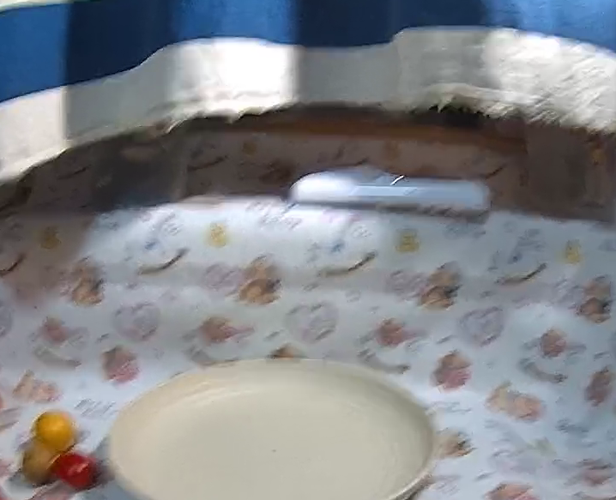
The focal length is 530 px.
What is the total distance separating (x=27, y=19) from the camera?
0.927 ft

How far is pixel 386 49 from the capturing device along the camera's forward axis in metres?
0.393

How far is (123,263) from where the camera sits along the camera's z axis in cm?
37.0

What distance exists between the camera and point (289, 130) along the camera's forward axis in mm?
501

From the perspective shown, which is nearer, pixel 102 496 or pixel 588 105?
pixel 102 496

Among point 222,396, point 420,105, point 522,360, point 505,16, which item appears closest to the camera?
point 505,16

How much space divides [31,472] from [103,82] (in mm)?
257

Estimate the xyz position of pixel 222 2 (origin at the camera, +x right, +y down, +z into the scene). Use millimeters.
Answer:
(-52, -156, 298)

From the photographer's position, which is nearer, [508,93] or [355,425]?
[508,93]

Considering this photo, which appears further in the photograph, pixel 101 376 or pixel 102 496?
pixel 101 376

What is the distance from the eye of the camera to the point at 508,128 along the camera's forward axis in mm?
501

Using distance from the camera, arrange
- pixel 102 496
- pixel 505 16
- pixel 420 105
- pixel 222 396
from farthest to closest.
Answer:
pixel 222 396 → pixel 420 105 → pixel 505 16 → pixel 102 496

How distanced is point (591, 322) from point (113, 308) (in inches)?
14.66

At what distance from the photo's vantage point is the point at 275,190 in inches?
17.95

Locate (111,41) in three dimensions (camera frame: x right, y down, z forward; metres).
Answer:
(-0.131, -0.148, 0.324)

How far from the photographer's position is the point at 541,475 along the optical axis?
288 millimetres

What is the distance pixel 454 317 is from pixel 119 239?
0.256 m

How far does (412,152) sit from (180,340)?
27.5 centimetres

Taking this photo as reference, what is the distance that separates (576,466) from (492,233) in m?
0.184

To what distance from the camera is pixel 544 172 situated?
40.7cm

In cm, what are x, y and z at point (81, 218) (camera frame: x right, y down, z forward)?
(-17.0, -3.1, 37.4)

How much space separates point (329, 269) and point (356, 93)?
0.490 ft

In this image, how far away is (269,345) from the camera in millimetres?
393
